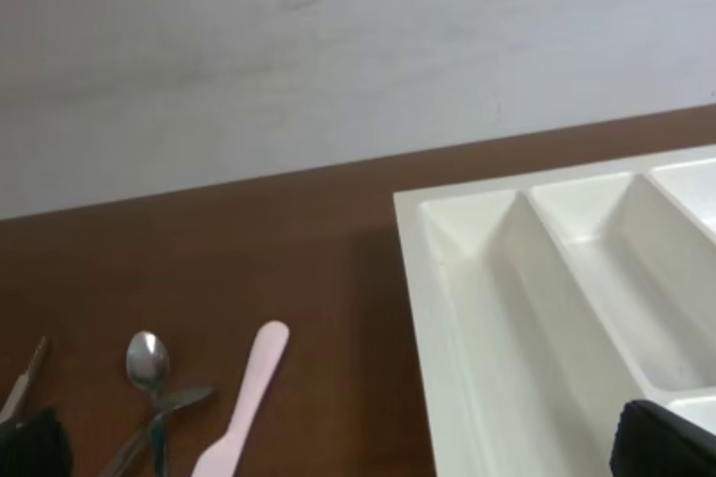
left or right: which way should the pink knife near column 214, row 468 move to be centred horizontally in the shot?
right
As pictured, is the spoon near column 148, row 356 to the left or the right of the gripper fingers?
left
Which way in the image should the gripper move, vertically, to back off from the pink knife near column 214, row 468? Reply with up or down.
up
